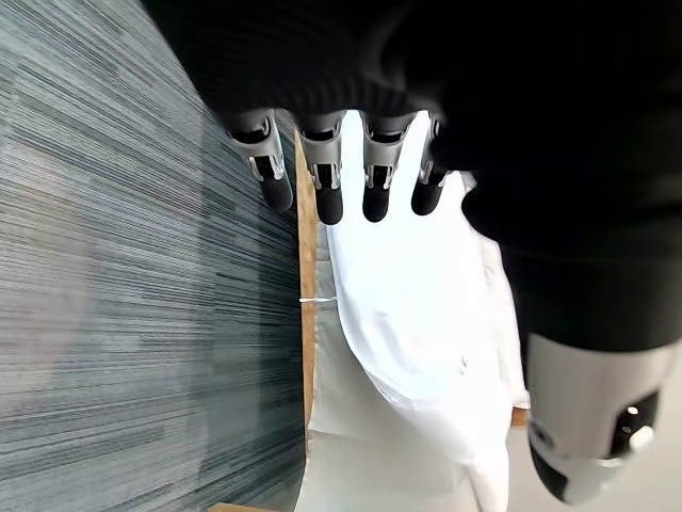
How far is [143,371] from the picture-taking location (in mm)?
550

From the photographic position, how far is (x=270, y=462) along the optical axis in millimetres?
814

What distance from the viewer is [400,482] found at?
0.522 metres

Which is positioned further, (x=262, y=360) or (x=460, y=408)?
(x=262, y=360)

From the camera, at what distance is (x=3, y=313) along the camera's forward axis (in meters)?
0.397

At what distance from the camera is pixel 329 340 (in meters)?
0.589

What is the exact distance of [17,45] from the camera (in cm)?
42.6

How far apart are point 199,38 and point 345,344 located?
0.549m

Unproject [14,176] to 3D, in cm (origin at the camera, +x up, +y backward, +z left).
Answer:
(12.4, -41.7, 42.1)

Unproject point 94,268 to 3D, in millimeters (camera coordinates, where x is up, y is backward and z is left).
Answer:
(10, -495, 376)

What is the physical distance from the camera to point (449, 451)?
1.688ft

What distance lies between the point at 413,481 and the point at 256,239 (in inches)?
24.17

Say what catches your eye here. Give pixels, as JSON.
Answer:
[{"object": "duvet", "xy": [417, 320]}]

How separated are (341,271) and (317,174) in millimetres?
402

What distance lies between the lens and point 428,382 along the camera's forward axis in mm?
495

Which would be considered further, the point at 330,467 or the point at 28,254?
the point at 330,467

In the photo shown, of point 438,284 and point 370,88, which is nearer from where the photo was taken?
point 370,88

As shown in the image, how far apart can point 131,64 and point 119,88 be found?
0.184 feet
